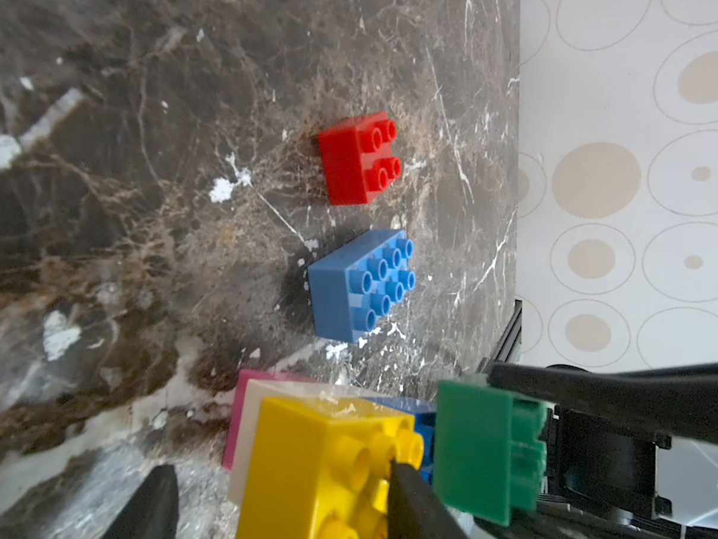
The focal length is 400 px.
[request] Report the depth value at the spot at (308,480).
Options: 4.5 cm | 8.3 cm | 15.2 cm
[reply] 8.3 cm
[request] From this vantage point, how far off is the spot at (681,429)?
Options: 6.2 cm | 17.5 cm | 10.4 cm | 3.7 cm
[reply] 10.4 cm
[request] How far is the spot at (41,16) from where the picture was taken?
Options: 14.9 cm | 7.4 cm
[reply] 7.4 cm
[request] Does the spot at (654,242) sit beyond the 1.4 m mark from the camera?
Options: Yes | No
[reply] No
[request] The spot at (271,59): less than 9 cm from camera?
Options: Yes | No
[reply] No
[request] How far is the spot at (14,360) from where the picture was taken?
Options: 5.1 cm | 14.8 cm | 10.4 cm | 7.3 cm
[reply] 7.3 cm
